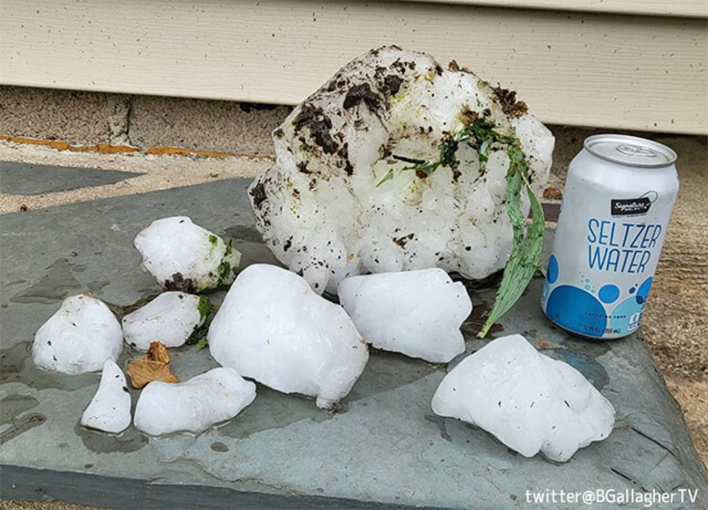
To grasp the aluminum can @ [609, 235], the gripper must open about 62 mm.
At its longest, the can lid measures roughly 55 mm.
The object referred to as the aluminum can @ [609, 235] is roughly 121 mm long.
Edge to edge, the irregular ice chunk @ [406, 205] spans 186 mm.
As the crow flies, the leafy plant sprig @ [514, 187] to the aluminum can @ [609, 235] is 65 mm.
Taking depth into account, the irregular ice chunk @ [406, 205] and the can lid @ [630, 151] are 138 mm apart.
